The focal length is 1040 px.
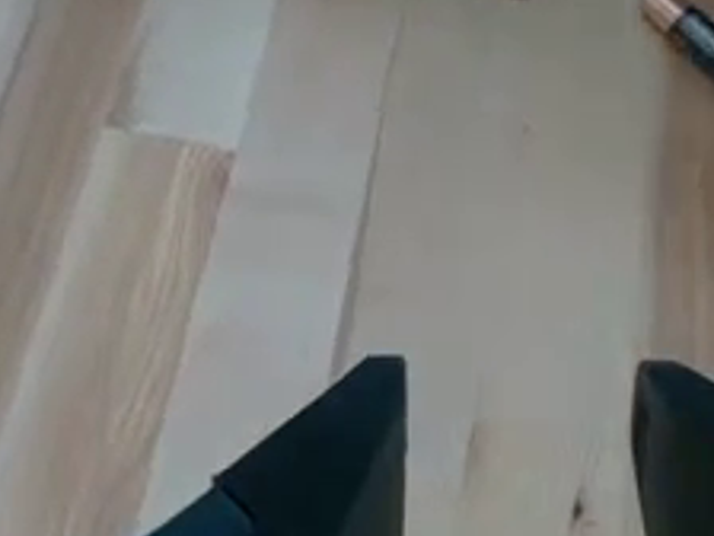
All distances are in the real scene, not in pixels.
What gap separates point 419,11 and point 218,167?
0.304 ft

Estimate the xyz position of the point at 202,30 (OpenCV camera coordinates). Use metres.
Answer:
(-0.053, -0.082, 0.358)

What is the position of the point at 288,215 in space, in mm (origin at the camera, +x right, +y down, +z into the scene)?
(-21, -17, 330)

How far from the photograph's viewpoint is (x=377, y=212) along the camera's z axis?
331 millimetres

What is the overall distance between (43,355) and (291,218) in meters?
0.084

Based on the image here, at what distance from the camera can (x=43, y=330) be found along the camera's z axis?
1.026 feet

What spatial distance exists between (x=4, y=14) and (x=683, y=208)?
0.783 ft

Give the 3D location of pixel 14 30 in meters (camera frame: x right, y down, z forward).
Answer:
(-0.116, -0.081, 0.356)

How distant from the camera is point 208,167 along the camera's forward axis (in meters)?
0.336

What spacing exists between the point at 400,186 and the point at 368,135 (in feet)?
0.071

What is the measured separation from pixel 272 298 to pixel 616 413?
0.358ft

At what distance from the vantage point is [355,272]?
0.321 meters

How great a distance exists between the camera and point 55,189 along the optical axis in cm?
33.2

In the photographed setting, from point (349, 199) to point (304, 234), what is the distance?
0.019 meters

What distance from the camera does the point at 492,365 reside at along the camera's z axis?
0.310m

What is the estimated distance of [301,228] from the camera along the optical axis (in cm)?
32.7

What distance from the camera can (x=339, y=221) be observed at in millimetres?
329

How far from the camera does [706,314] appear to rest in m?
0.317
